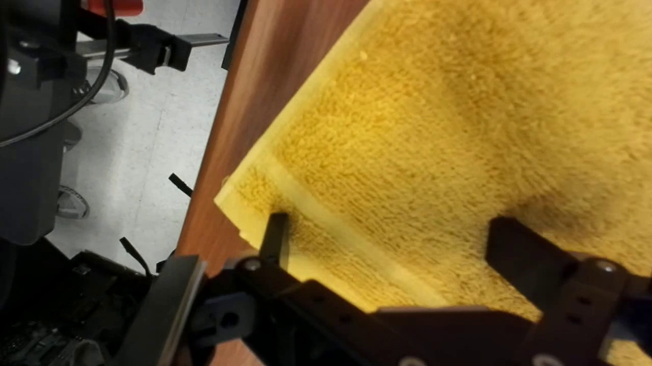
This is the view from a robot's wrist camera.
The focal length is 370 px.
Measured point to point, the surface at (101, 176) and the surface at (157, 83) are three hundred forty-nine millimetres apart.
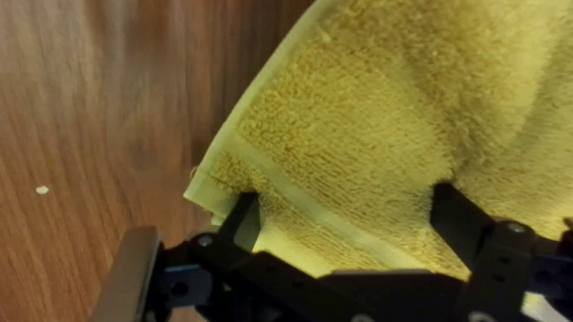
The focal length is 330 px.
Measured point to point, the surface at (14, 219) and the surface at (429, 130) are one hundred ninety-four millimetres apart.
